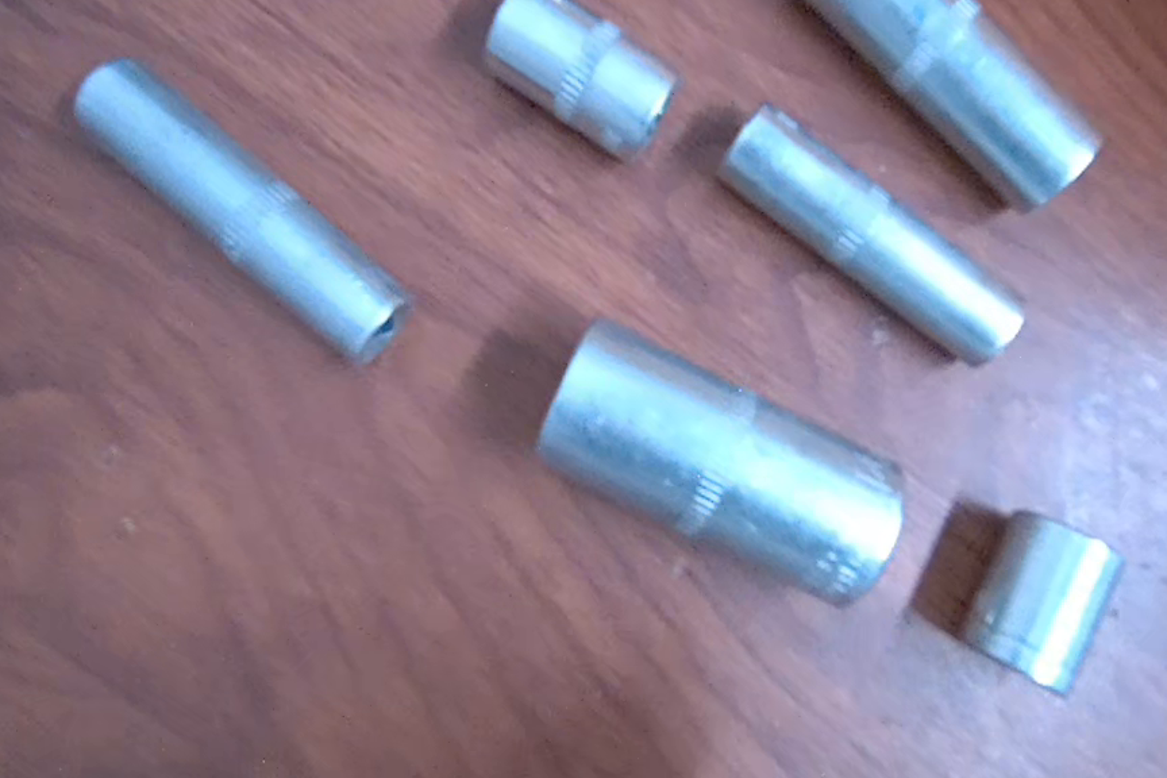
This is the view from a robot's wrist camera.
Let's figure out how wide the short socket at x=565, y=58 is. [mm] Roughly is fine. 14
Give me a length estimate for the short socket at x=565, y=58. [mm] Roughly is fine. 25
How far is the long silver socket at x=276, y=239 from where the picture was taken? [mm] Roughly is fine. 118
